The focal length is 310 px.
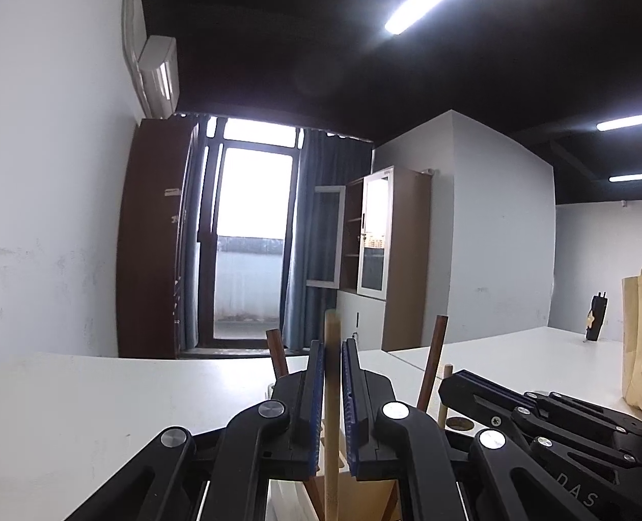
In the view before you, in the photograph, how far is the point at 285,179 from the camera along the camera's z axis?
3162mm

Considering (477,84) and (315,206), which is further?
(315,206)

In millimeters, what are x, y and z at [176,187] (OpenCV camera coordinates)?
(-939, -477, 1839)

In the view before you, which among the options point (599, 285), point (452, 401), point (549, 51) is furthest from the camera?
point (599, 285)

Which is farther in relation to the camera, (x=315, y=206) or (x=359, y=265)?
(x=315, y=206)

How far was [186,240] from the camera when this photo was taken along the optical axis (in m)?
2.62

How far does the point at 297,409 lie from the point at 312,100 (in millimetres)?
3117

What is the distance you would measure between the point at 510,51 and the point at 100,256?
3072 mm

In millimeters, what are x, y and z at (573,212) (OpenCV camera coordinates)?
(3632, -745, 3386)

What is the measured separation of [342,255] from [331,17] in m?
2.05

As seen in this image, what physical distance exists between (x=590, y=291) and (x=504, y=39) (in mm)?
3451

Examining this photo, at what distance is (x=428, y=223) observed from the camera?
7.623ft

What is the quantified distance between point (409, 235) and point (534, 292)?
1.45 metres

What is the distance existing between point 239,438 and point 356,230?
8.871ft

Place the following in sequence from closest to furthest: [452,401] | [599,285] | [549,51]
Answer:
[452,401]
[549,51]
[599,285]

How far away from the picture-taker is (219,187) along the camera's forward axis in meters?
2.96

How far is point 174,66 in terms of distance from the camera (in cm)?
165.0

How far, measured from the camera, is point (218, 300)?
3018 millimetres

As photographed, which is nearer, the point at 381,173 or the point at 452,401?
the point at 452,401

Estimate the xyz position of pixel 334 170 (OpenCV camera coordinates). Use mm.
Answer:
(137, -921, 3109)

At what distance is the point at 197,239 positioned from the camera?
284.7cm

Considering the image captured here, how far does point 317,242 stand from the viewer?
3032 mm

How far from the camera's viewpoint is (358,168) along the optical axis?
318.2cm
